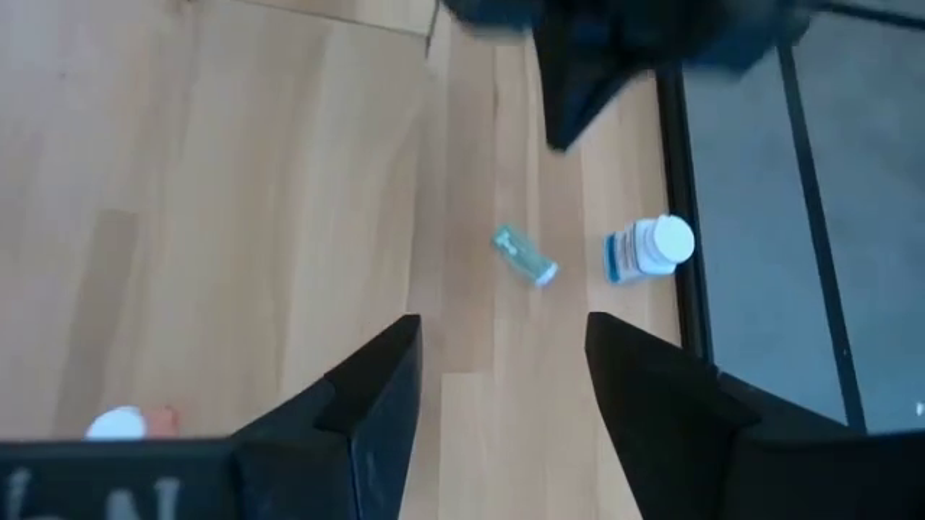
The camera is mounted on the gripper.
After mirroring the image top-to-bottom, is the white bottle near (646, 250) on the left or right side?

Right.

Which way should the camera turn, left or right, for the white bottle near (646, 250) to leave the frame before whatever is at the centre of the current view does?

Left.

